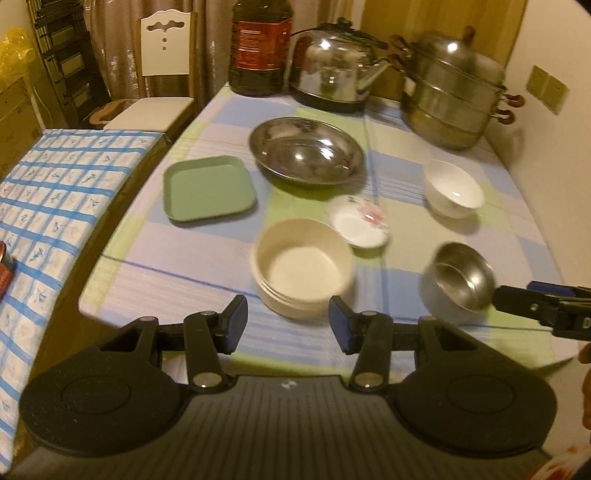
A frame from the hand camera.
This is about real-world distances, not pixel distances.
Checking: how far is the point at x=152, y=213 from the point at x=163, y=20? 137.6 centimetres
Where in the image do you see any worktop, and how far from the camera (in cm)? x=126, y=223, 36.2 centimetres
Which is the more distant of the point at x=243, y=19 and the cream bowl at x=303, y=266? I think the point at x=243, y=19.
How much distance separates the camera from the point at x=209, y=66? The camera is 148.6 centimetres from the point at x=209, y=66.
